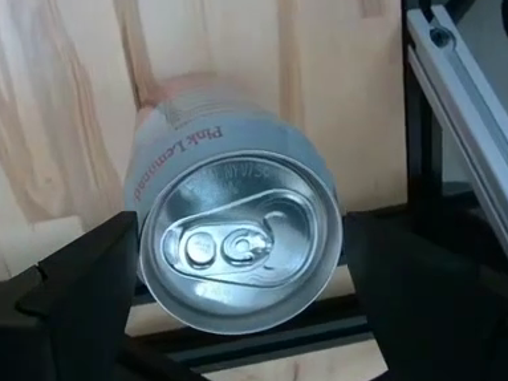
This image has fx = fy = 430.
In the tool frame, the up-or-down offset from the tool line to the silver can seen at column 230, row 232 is 0.7 centimetres down.
